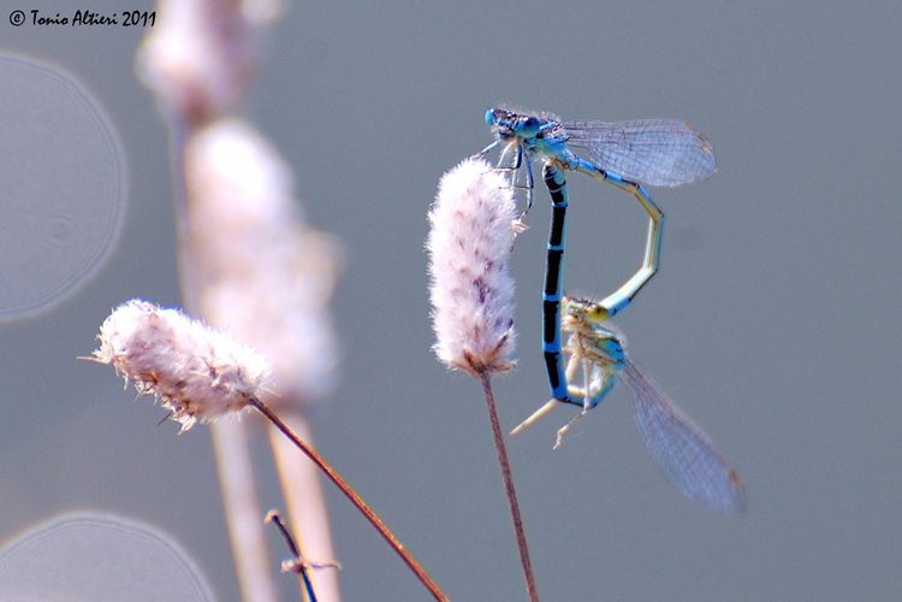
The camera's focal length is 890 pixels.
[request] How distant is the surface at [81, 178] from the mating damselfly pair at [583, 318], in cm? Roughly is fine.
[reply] 7 centimeters
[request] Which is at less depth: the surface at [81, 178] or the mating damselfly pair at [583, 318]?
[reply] The mating damselfly pair at [583, 318]
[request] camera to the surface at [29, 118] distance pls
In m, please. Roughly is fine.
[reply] 0.11 meters
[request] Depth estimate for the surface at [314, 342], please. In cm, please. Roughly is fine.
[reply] 9 centimeters
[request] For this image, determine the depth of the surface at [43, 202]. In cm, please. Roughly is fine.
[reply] 11 centimeters
